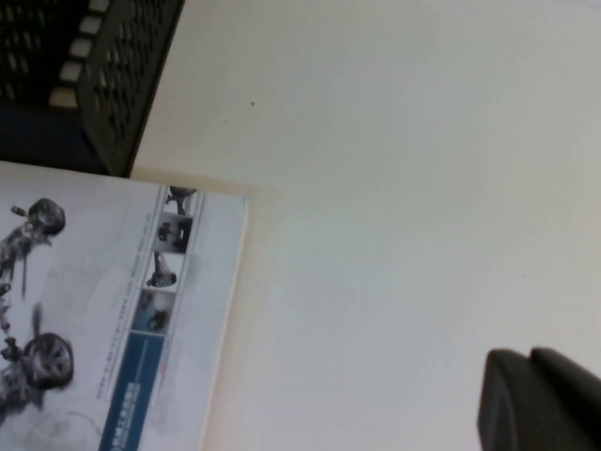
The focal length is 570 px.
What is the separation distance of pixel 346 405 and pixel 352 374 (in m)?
0.02

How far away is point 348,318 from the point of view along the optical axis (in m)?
0.38

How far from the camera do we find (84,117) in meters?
0.32

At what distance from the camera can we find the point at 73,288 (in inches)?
13.88

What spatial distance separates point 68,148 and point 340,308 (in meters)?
0.20

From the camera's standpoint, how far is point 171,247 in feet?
1.20

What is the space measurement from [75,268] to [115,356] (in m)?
0.06

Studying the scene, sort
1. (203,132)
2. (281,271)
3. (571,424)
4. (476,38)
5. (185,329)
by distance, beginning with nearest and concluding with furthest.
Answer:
(571,424) → (185,329) → (281,271) → (203,132) → (476,38)

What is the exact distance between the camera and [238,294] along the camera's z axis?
0.38 metres

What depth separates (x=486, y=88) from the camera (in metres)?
0.46

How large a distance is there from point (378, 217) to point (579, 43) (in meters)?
0.24

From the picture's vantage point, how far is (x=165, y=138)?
1.416ft

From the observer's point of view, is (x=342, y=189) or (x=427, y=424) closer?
(x=427, y=424)

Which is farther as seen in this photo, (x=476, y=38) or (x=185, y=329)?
(x=476, y=38)

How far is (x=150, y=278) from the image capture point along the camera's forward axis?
0.36 metres

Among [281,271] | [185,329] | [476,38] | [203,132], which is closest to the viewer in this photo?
[185,329]

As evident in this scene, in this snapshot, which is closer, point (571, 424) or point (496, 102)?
point (571, 424)

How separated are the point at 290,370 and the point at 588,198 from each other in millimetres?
253

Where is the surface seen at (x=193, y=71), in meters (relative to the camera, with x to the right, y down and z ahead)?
(-0.084, -0.133, 0.458)

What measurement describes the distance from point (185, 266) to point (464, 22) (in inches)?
12.63

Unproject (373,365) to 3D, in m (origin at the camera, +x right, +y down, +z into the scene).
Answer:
(0.048, 0.082, 0.367)

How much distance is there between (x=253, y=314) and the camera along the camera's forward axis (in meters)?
0.38

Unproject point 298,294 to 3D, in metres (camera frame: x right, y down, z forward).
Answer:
(0.000, 0.038, 0.385)
